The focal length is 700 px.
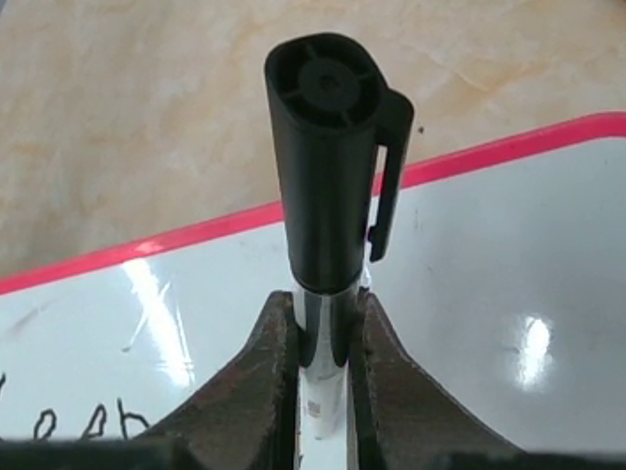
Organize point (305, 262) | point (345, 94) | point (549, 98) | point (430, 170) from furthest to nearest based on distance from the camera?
1. point (549, 98)
2. point (430, 170)
3. point (305, 262)
4. point (345, 94)

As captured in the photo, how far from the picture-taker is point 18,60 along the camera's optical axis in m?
0.68

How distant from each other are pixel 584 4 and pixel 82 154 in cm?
40.0

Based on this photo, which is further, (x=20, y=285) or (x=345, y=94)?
(x=20, y=285)

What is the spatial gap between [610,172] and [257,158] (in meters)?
0.32

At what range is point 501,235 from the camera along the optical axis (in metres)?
0.18

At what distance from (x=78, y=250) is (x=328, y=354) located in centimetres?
44.4

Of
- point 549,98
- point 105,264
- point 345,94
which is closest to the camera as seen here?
point 345,94

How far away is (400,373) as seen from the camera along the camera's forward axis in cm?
10.0

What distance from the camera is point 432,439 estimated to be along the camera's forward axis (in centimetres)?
7.7

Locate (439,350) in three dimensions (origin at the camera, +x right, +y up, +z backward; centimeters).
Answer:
(3.4, -3.1, -18.7)

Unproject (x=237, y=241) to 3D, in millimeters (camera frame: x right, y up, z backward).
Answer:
(-23, -2, -213)

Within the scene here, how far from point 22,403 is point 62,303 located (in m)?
0.05

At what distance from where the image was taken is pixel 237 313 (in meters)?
0.21

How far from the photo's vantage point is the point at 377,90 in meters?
0.07

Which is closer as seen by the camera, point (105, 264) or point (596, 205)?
point (596, 205)

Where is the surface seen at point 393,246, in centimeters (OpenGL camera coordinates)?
(2.2, -0.3, -19.1)

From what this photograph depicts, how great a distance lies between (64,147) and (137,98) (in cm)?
8.4

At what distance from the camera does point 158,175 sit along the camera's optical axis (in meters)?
0.51

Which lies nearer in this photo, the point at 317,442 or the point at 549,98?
the point at 317,442

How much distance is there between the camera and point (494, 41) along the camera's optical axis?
387 mm

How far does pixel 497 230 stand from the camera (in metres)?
0.18

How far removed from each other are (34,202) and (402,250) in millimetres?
476
